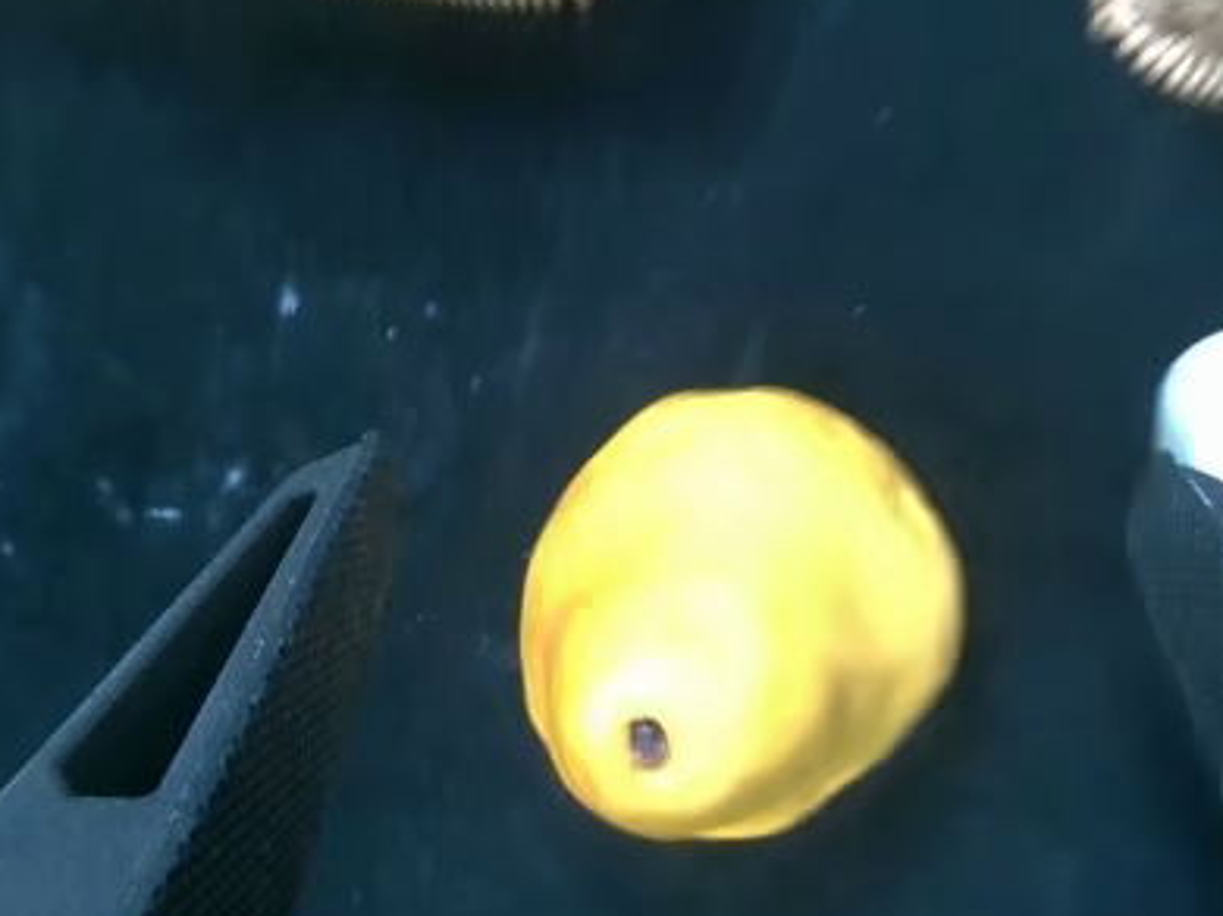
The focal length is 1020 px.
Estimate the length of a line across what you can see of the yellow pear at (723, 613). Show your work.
Physical size ~ 6.1 cm
Edges: (590, 458), (863, 777)
Size in pixels = sqrt((863 - 590)**2 + (777 - 458)**2) = 420 px
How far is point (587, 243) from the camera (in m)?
0.20
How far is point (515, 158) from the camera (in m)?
0.20
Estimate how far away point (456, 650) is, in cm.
19.8
